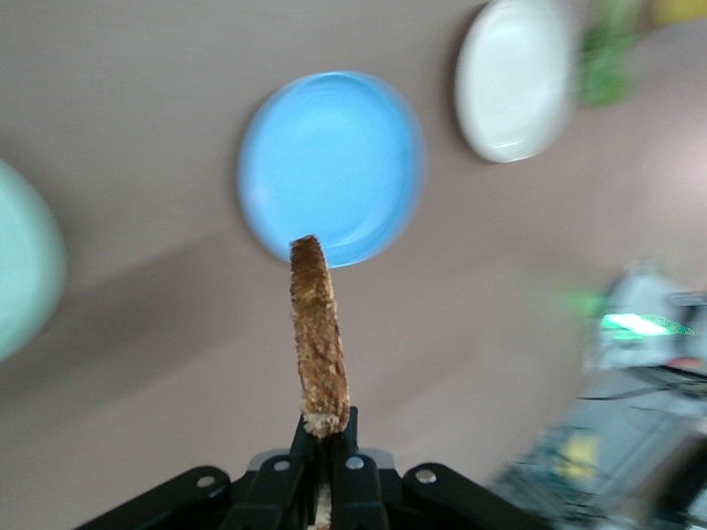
Which object lies further away from the lens, the empty blue plate or the slice? Return JSON.

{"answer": "empty blue plate"}

Looking at the slice, how wide is it? (Unit: meters) Return JSON.

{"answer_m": 0.014}

What is the longest dimension of the slice? (Unit: meters) Return JSON.

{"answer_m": 0.072}

